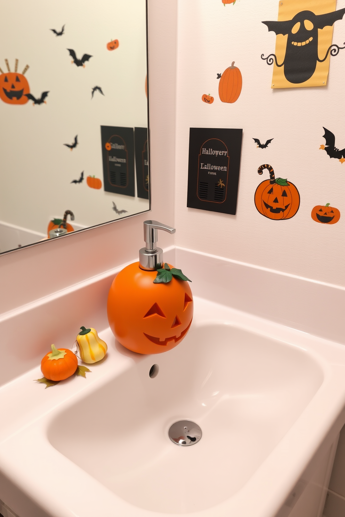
> Held next to each other, which is bigger, the black tombstone sign at column 213, row 169 or the pumpkin soap dispenser at column 150, row 300?
the pumpkin soap dispenser
> Quick one: the pumpkin soap dispenser at column 150, row 300 or the black tombstone sign at column 213, row 169, which is farther out from the camera?
the black tombstone sign
> To pick up the pumpkin soap dispenser at column 150, row 300, how wide is it across?
around 10.9cm
> Could you tell me whether the yellow gourd figurine at column 90, row 346 would fit into a gap 10cm wide?
yes
> Estimate how far from the lens the yellow gourd figurine at column 90, row 346 is.
around 63.3cm
